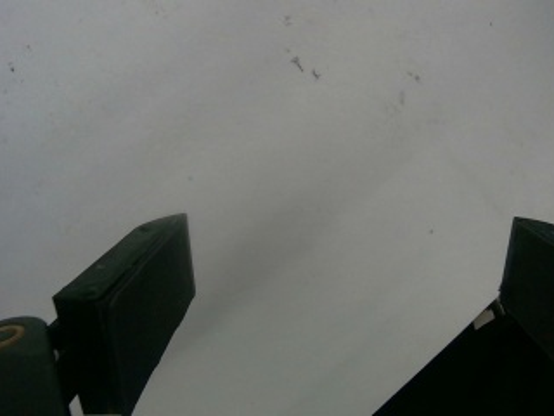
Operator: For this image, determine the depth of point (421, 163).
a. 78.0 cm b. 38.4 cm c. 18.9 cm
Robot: c. 18.9 cm
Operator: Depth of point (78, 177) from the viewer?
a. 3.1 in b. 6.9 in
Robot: b. 6.9 in
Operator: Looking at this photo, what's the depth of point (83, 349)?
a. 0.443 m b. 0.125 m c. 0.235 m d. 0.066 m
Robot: d. 0.066 m
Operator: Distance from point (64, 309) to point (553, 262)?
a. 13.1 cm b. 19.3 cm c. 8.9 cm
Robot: c. 8.9 cm
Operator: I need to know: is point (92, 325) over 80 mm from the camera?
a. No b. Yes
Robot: a. No
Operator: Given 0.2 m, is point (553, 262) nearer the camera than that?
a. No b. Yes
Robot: b. Yes
